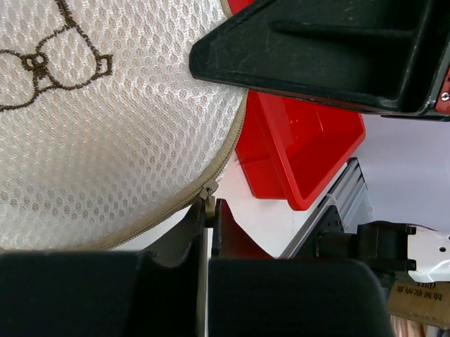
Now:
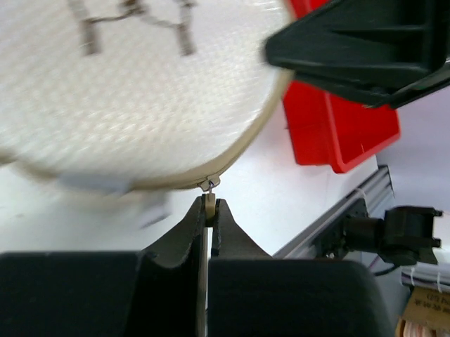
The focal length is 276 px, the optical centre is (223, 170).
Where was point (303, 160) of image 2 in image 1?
[259, 193]
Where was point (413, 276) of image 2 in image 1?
hidden
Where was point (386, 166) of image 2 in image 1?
[355, 159]
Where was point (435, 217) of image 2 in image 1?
[409, 236]
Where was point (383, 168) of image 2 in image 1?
[353, 161]
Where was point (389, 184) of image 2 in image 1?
[361, 176]
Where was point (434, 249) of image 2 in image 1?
[409, 272]
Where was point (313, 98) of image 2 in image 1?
[259, 129]
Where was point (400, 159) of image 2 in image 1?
[369, 151]
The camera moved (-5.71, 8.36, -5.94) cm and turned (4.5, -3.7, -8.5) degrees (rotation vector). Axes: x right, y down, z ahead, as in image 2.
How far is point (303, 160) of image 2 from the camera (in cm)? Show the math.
In image 1: (259, 193)
Lens distortion: small
With the camera's turn undone = (259, 193) rotated by (-4.5, 3.7, 8.5) degrees = (272, 222)
Disparity in y = 222 − 160 = 62 px
Pixels from centre = 222 − 170 = 52 px
Depth = (focal length × move down − pixels from centre × move ahead) / disparity = (276 × 8.36 − 52 × (-5.94)) / 62 = (2307.36 − (-308.88)) / 62 = 2616.24 / 62 = 42.2 cm
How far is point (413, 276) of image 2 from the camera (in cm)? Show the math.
In image 1: hidden, so can't triangulate
Depth by eye ≈ 70.4 cm
